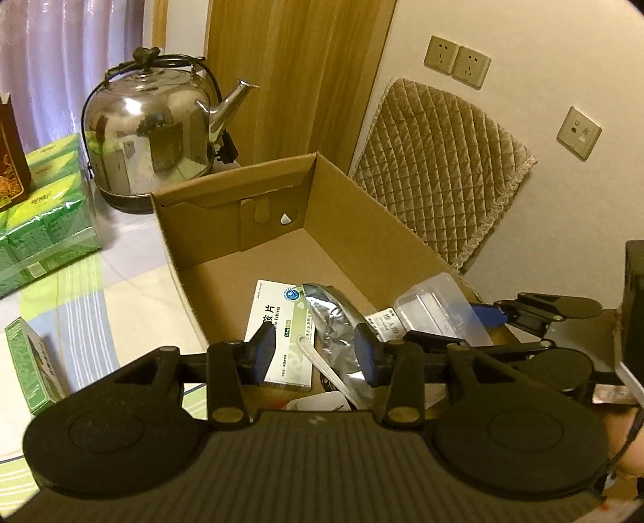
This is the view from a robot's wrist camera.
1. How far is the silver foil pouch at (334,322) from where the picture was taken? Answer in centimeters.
30.1
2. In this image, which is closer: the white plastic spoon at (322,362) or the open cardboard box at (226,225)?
white plastic spoon
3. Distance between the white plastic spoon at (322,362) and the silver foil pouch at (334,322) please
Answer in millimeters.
43
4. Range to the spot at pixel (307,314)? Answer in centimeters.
32.6
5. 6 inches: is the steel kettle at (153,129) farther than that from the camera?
Yes
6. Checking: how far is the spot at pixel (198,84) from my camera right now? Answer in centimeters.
37.6
